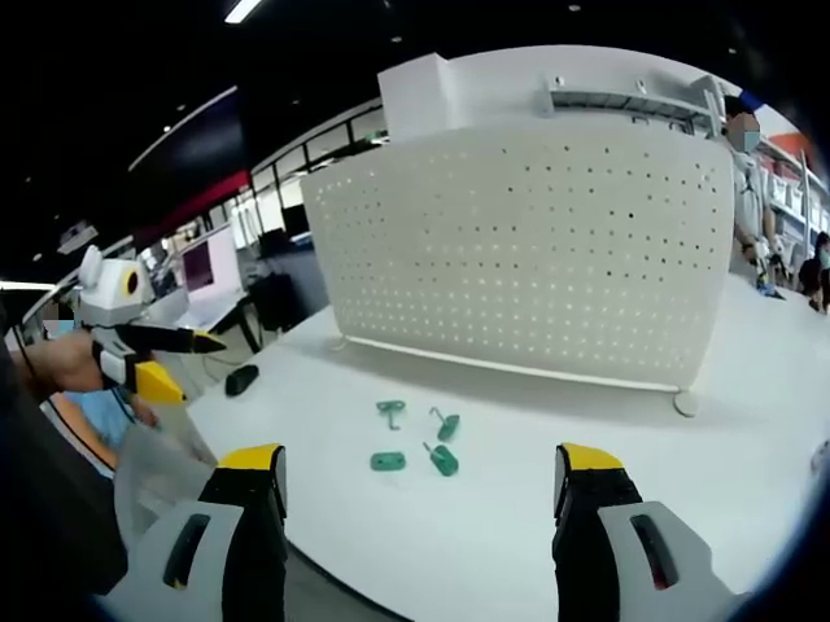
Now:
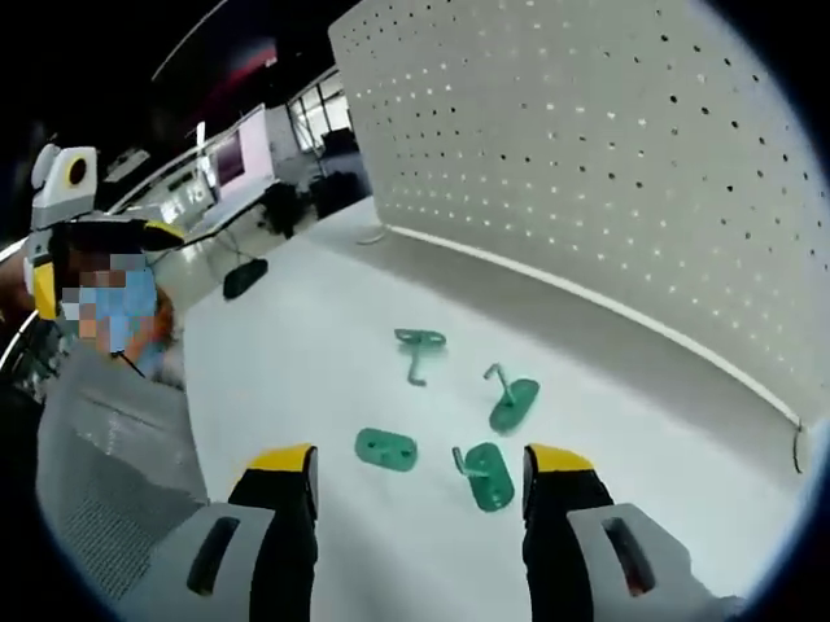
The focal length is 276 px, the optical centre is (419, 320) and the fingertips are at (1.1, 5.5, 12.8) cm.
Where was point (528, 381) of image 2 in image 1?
[455, 415]
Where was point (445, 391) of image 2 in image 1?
[412, 430]
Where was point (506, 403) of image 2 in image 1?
[445, 427]
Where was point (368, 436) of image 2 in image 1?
[377, 457]
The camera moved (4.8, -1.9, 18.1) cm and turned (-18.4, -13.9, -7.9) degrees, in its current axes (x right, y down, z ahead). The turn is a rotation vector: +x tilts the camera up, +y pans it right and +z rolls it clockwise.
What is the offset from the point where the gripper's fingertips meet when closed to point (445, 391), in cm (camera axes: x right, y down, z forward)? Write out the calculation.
In image 1: (412, 430)
Lens distortion: too large to triangulate
Depth by eye ≈ 20.0 cm
Right of the camera ≈ 1.9 cm
Down from the camera ≈ 5.3 cm
Offset = (right, down, depth) - fingertips = (1.9, 5.3, 20.0) - (1.1, 5.5, 12.8) = (0.8, -0.2, 7.2) cm
Is that point where the fingertips would close? no
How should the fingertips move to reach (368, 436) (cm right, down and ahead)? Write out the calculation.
In image 1: (377, 457)
Lens distortion: too large to triangulate
Depth by eye ≈ 17.6 cm
Right of the camera ≈ -3.5 cm
Down from the camera ≈ 8.0 cm
Offset = (right, down, depth) - fingertips = (-3.5, 8.0, 17.6) - (1.1, 5.5, 12.8) = (-4.6, 2.5, 4.8) cm
Is that point where the fingertips would close? no
